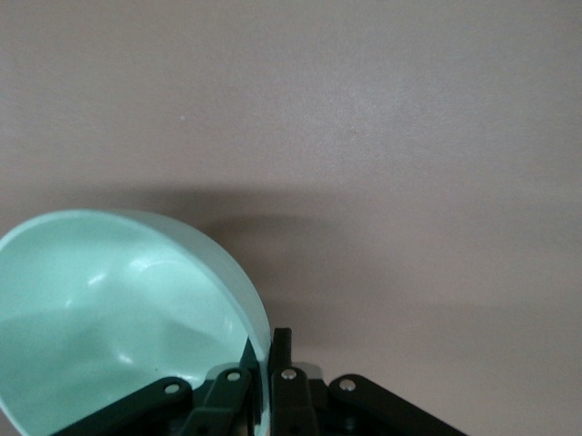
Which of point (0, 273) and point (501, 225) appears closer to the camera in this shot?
point (0, 273)

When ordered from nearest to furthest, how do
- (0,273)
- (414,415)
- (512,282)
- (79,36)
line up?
(414,415)
(0,273)
(79,36)
(512,282)

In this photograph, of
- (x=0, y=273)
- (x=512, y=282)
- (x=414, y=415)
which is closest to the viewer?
(x=414, y=415)

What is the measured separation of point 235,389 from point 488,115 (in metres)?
0.195

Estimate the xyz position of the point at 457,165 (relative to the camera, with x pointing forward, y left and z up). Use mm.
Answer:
(205, -96, 31)

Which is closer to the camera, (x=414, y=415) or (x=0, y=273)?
(x=414, y=415)

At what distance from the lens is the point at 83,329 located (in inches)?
7.07

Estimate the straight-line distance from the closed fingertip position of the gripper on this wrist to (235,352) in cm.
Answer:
3.9

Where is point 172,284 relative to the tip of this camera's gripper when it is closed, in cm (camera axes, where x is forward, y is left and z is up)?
(3.0, 5.6, 2.4)

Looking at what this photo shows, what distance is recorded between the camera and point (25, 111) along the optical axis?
201mm

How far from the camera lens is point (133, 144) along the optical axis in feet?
0.668

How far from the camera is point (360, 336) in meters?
0.223

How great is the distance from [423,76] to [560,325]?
0.179 meters

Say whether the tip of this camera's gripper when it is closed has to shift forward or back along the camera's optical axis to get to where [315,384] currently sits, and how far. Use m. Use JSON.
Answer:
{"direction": "back", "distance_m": 0.045}

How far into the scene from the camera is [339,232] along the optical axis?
0.212m

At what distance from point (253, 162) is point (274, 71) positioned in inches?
2.05

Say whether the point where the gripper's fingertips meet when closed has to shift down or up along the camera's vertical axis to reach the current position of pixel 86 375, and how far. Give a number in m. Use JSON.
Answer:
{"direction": "down", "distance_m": 0.019}

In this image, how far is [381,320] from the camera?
221 millimetres

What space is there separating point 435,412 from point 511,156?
0.564 feet

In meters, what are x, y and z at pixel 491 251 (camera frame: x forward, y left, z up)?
(0.214, -0.121, -0.019)

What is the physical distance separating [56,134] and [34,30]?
0.057 meters

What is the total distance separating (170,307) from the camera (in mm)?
196

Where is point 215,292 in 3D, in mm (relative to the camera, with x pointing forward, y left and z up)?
(192, 43, -40)

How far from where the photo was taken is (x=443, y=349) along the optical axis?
0.225 m

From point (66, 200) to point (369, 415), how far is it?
20.5 cm

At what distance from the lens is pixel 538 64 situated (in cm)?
19.5
